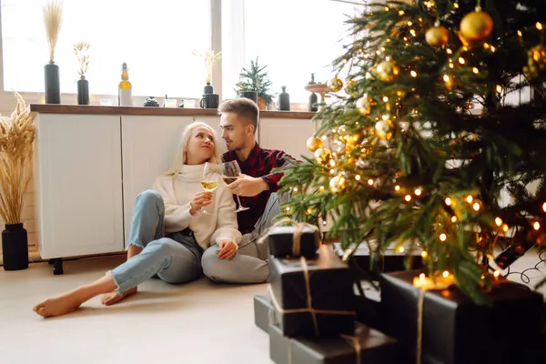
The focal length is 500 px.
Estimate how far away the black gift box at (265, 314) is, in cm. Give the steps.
Opposite edges: (263, 295), (265, 332)
True span ≈ 12.6 cm
Span in pixels = √((265 - 263)² + (332 - 295)²) = 37 px
Depth = focal length × true span / span in pixels = 500 × 12.6 / 37 = 170.3 cm
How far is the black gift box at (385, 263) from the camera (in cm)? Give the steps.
Opposite edges: (335, 253), (421, 251)
True span ≈ 28.8 cm
Span in pixels = √((421 - 335)² + (253 - 251)²) = 86 px
Depth = focal length × true span / span in pixels = 500 × 28.8 / 86 = 167.4 cm
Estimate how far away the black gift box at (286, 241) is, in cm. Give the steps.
Opposite edges: (267, 241), (318, 243)
True span ≈ 14.5 cm
Span in pixels = √((318 - 267)² + (243 - 241)²) = 51 px
Depth = focal length × true span / span in pixels = 500 × 14.5 / 51 = 142.2 cm
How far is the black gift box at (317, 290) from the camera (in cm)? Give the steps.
Opposite edges: (321, 244), (320, 337)
True span ≈ 24.2 cm
Span in pixels = √((321 - 320)² + (337 - 244)²) = 93 px
Depth = focal length × true span / span in pixels = 500 × 24.2 / 93 = 130.1 cm
